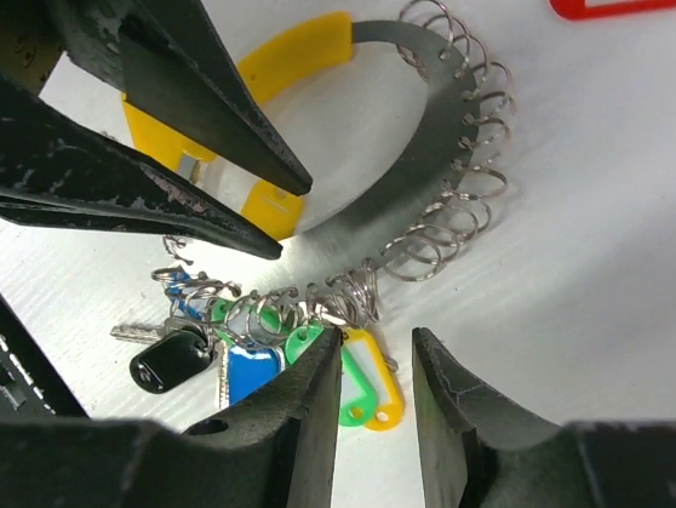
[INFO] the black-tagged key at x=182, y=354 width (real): 0.021 m
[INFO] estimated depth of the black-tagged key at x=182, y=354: 0.208 m
